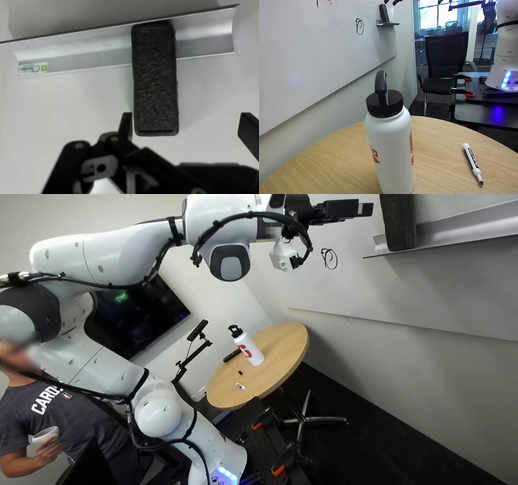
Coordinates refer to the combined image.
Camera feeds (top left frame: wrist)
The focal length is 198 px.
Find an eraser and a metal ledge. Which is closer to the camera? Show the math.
Eraser: pixel (155, 81), depth ≈ 21.9 cm
Metal ledge: pixel (81, 54), depth ≈ 28.5 cm
Depths: 21.9 < 28.5
Answer: eraser
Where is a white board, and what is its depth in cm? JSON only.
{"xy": [81, 107], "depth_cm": 28.3}
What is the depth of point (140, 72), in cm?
22.1
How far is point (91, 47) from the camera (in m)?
0.276
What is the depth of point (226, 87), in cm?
24.0
